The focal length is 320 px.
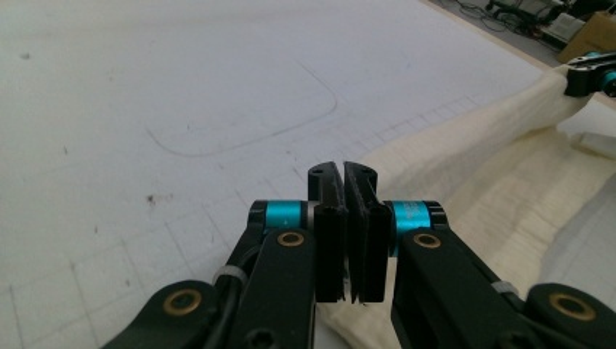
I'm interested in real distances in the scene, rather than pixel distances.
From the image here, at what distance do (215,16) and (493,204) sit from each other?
30.0 centimetres

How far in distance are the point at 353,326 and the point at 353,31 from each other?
1.087ft

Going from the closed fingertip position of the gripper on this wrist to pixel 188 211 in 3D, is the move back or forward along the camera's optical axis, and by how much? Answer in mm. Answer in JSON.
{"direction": "forward", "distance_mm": 48}

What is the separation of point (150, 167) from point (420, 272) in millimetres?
159

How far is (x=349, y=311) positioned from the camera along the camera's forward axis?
0.439ft

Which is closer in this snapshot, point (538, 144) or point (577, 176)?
point (577, 176)

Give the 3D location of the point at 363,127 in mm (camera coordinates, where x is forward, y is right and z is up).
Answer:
(242, 43, 36)

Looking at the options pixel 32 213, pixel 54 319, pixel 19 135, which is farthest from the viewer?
pixel 19 135

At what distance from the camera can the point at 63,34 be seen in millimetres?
242

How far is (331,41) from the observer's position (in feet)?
1.09

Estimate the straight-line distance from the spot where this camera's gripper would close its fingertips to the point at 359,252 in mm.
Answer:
35

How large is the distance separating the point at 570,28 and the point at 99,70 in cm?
353.8

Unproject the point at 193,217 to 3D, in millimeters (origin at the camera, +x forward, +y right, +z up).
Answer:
(160, -58, -22)

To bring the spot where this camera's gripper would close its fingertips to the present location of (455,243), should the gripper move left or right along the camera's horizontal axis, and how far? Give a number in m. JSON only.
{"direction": "right", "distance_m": 0.023}

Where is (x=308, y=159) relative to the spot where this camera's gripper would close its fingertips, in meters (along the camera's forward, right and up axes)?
(0.092, -0.009, 0.017)

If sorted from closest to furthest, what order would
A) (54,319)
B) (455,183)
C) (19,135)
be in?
(54,319), (19,135), (455,183)

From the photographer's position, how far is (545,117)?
270 mm

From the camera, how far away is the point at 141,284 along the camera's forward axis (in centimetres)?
13.4

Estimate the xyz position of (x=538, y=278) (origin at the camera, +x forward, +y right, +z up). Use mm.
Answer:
(179, 132, -60)

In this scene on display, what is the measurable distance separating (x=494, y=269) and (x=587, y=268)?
70 mm

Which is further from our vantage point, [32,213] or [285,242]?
[32,213]

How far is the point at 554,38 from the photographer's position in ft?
8.95

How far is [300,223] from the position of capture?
81 mm

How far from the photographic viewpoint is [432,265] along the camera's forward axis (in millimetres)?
63

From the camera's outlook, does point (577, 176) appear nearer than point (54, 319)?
No

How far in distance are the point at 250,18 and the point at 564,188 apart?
32.5 cm

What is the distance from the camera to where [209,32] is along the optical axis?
290mm
